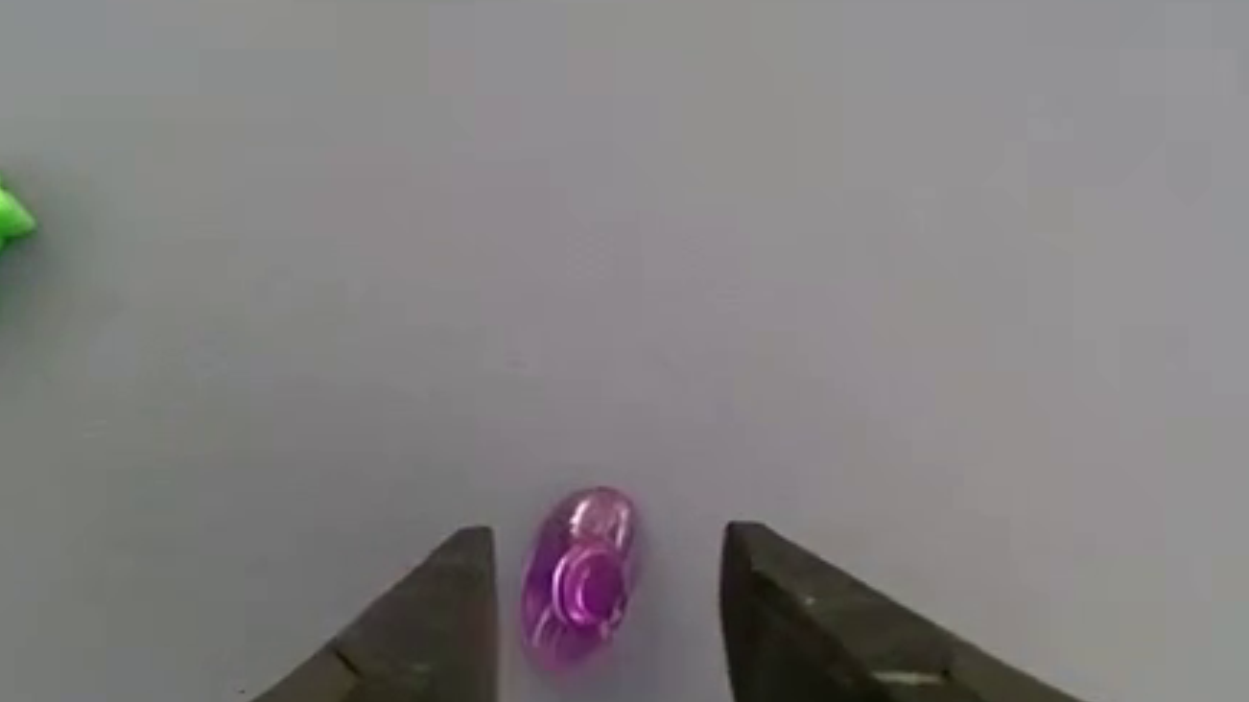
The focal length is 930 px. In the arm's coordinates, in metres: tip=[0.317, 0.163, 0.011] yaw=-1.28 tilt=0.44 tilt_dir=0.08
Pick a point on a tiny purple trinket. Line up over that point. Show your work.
Tiny purple trinket: pixel (579, 579)
Spot straight below the gripper: (592, 576)
Error right in the image ≈ -0.001 m
Error up in the image ≈ -0.001 m
Image right, in the arm's axes = (cos(yaw), sin(yaw)) = (cos(-1.28), sin(-1.28)) = (0.287, -0.958)
Image up, in the arm's axes = (-sin(yaw), cos(yaw)) = (0.958, 0.287)
Move = error right × image right + error up × image up = -0.001 × (0.287, -0.958) + (-0.001) × (0.958, 0.287) = (-0.001, 0.001) m
Target = tip + move = (0.317, 0.163) + (-0.001, 0.001) = (0.316, 0.164) m
Distance to move = √((-0.001)² + 0.001²) = 0.001 m
Lined up to begin with (within 0.02 m)? 0.001 < 0.02, so yes
